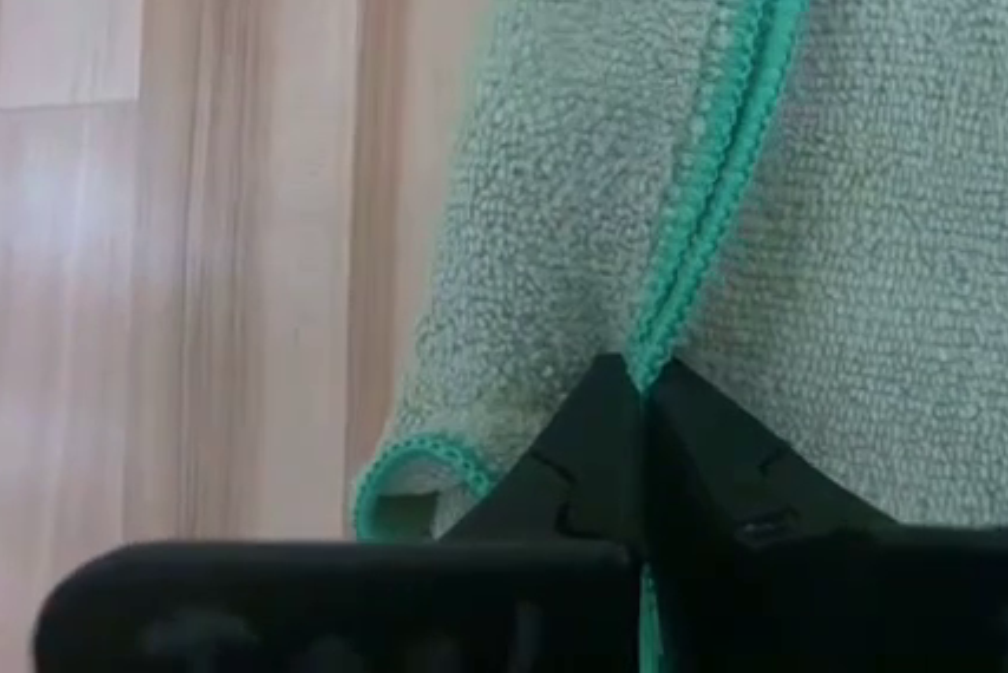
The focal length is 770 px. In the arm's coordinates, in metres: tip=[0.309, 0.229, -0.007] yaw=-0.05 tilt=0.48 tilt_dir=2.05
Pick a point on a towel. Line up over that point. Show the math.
Towel: pixel (501, 367)
Where the gripper would land: (626, 378)
Error right in the picture ≈ -0.018 m
Error up in the picture ≈ 0.001 m
Picture right, in the arm's axes = (cos(yaw), sin(yaw)) = (cos(-0.05), sin(-0.05)) = (0.999, -0.050)
Picture up, in the arm's axes = (-sin(yaw), cos(yaw)) = (0.050, 0.999)
Move = error right * picture right + error up * picture up = -0.018 * (0.999, -0.050) + 0.001 * (0.050, 0.999) = (-0.018, 0.002) m
Target = tip + move = (0.309, 0.229) + (-0.018, 0.002) = (0.291, 0.231) m
Length of the move = sqrt((-0.018)^2 + 0.002^2) = 0.018 m
Already lined up (within 0.02 m)? 0.018 < 0.02, so yes
